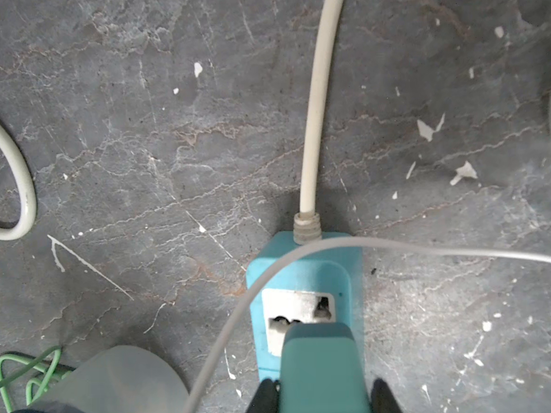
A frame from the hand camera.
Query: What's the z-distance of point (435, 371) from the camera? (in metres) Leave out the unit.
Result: 0.153
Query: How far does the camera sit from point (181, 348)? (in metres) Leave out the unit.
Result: 0.218
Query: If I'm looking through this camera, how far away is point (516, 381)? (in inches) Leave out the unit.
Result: 5.4
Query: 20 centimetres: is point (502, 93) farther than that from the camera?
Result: no
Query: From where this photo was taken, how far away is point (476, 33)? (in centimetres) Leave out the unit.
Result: 11.2
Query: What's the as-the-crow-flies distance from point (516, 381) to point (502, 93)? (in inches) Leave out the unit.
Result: 5.1
